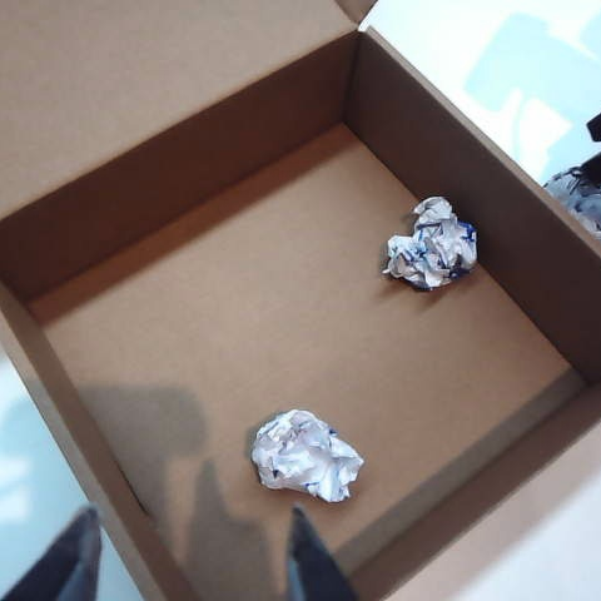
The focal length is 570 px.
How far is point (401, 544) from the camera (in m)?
0.22
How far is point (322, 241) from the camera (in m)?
0.28
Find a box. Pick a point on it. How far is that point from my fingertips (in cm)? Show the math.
Where the fingertips would meet: pixel (194, 529), depth ~ 9.5 cm
Box: pixel (177, 182), depth ~ 26.7 cm
Ahead = object depth - fingertip depth = 26.7 - 9.5 = 17.2 cm
Right of the fingertips ~ -2.5 cm
Down from the fingertips ~ -9.4 cm
Straight-line distance = sqrt(ahead**2 + right**2 + down**2) = sqrt(17.2**2 + (-2.5)**2 + (-9.4)**2) = 19.8 cm
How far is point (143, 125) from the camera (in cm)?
23.7
